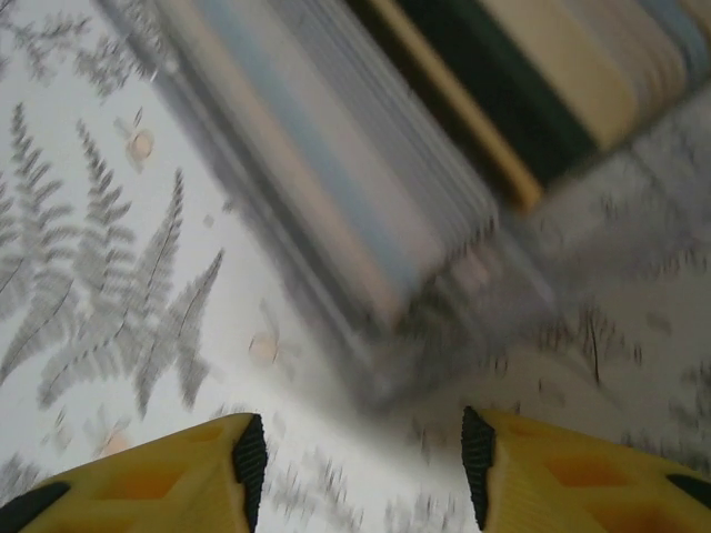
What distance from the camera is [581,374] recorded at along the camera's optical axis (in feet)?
0.321

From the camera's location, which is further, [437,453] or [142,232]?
[142,232]

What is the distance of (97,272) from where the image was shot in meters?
0.141

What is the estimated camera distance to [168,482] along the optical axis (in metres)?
0.071

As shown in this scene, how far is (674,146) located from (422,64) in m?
0.057

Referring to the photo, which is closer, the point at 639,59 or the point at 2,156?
the point at 639,59

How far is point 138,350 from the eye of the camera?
138 mm

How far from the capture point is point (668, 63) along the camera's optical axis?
8.9 centimetres

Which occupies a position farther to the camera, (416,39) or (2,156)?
(2,156)

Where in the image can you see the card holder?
[367, 278]

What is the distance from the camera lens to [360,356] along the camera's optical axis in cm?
11.4

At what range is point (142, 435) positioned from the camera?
13.9 centimetres

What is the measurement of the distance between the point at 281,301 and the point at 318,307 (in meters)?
0.011

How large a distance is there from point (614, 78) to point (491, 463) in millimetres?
83

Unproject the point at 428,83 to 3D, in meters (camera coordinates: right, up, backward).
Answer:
(0.016, 0.043, -0.103)

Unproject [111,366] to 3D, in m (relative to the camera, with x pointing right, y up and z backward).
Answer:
(-0.081, -0.033, -0.142)

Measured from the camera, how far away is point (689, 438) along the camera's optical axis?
9.2cm
